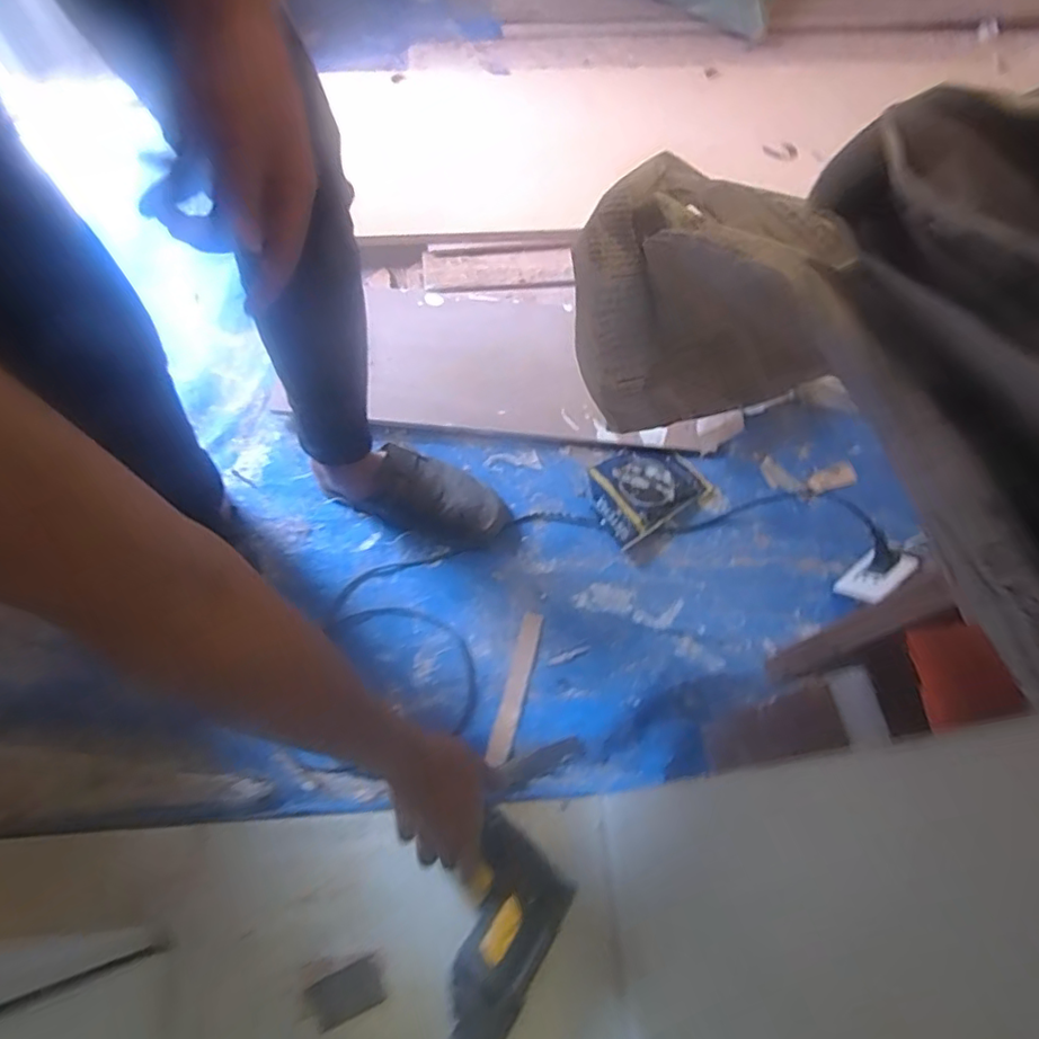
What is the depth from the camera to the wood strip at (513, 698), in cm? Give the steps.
Edge pixels: (534, 613), (494, 766)
Actual span across the view ~ 20.9 cm
Apparent span = sqrt((534 - 494)**2 + (766 - 613)**2) = 158 px
Focal length ~ 640 px
Depth = focal length * actual span / apparent span = 640 * 20.9 / 158 = 84.7 cm
